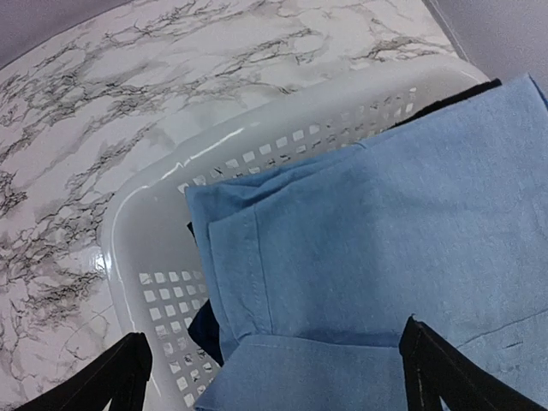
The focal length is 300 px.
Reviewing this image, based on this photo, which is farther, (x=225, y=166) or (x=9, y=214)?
(x=9, y=214)

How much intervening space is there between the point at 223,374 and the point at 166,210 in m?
0.10

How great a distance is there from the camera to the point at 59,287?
25.1 cm

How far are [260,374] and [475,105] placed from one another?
18.1cm

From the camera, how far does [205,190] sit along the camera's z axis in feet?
0.53

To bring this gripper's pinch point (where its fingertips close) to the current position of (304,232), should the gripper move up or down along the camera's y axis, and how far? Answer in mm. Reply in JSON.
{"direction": "up", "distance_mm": 37}

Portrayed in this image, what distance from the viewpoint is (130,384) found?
3.00 inches

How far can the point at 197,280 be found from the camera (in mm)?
194

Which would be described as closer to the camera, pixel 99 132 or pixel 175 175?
pixel 175 175

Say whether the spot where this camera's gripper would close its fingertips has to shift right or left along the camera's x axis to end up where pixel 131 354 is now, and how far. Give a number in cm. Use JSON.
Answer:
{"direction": "left", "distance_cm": 4.4}

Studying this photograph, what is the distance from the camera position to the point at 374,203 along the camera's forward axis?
145 mm

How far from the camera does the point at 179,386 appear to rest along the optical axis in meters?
0.13

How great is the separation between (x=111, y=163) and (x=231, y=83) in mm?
153

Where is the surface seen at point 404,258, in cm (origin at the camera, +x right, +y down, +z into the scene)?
(7.1, 2.8, 14.0)

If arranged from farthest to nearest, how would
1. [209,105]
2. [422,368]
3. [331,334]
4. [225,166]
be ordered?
[209,105]
[225,166]
[331,334]
[422,368]

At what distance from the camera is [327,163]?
0.16m

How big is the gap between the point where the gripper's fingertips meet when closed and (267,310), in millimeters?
54

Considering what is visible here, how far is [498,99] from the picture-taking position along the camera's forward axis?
4.77 inches

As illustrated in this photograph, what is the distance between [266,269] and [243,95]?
0.646ft

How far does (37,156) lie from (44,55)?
0.743 feet

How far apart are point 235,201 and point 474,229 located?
5.26 inches

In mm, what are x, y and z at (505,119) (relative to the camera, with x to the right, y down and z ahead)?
(131, -46, 121)

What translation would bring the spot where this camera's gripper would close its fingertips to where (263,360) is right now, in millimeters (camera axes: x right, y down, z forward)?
(-3, 28, 41)

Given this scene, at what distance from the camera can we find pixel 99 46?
13.62 inches

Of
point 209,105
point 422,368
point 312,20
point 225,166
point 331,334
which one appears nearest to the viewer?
point 422,368

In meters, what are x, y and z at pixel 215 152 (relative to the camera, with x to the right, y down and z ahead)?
(-0.028, -0.027, 0.156)

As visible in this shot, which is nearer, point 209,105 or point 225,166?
point 225,166
